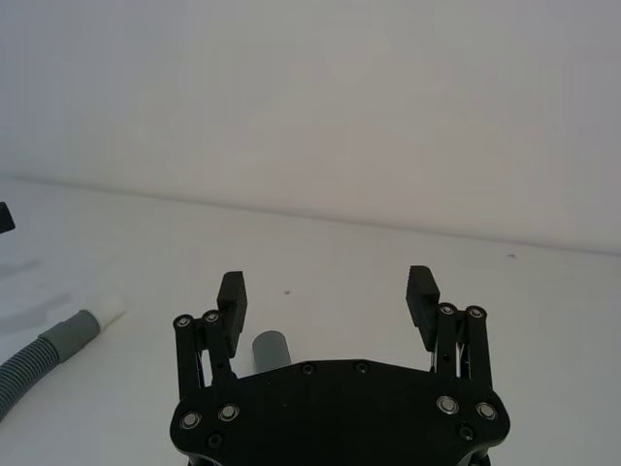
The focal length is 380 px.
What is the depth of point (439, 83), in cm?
36.9
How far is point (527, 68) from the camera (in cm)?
34.3
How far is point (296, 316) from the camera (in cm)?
32.4
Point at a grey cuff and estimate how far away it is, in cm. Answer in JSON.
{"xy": [73, 335], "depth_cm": 29.2}
